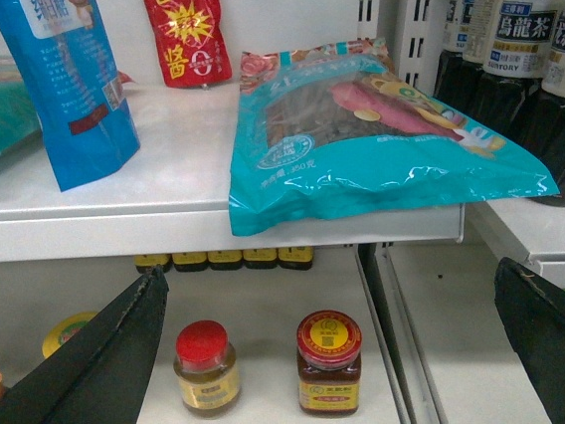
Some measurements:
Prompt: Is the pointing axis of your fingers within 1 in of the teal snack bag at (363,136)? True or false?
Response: false

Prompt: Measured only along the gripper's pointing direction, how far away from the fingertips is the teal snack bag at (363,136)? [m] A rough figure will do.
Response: Around 0.19 m forward.

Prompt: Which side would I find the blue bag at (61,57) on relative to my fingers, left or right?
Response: Easy: left.

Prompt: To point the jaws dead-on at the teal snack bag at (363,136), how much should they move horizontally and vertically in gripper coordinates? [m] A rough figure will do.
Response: Move the gripper 0.04 m right and 0.04 m down.

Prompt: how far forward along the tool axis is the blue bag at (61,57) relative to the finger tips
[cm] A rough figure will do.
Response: About 21 cm.

